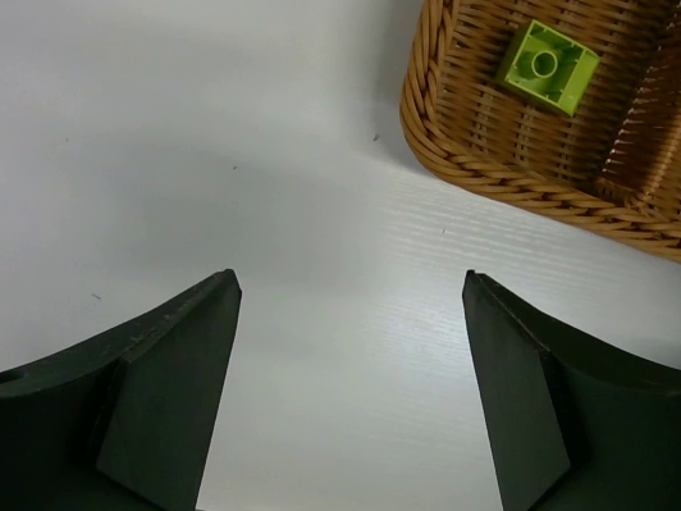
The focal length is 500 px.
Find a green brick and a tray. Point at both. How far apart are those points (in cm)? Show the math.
Green brick: pixel (548, 67), depth: about 25.1 cm
Tray: pixel (676, 5), depth: about 25.9 cm
Difference across the image: about 7.8 cm
Depth difference = 25.9 - 25.1 = 0.8 cm
Distance = sqrt(difference across the image^2 + depth difference^2) = sqrt(7.8^2 + 0.8^2) = 7.8 cm
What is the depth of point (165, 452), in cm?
9.8
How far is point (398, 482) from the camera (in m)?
0.334
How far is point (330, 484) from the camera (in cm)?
33.2
